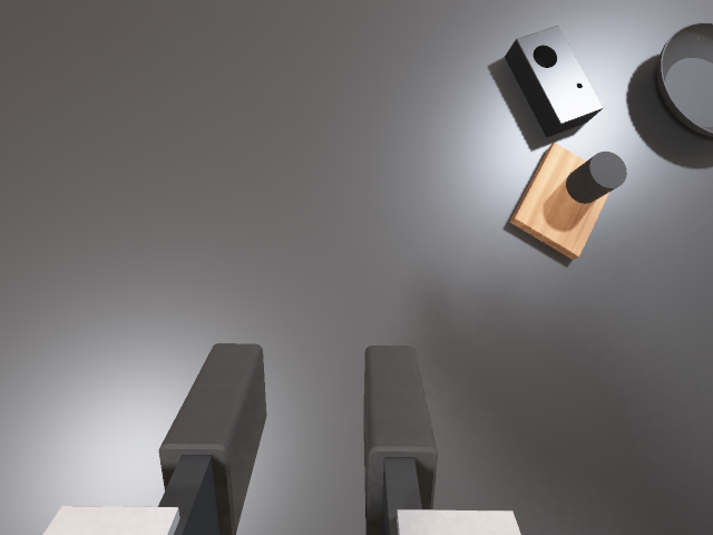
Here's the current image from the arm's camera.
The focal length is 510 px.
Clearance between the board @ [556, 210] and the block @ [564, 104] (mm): 7 millimeters
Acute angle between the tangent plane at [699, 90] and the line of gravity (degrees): 90°
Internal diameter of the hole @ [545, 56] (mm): 18 millimeters
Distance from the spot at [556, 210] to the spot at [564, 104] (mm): 75 millimeters
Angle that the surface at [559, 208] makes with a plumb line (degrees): 90°
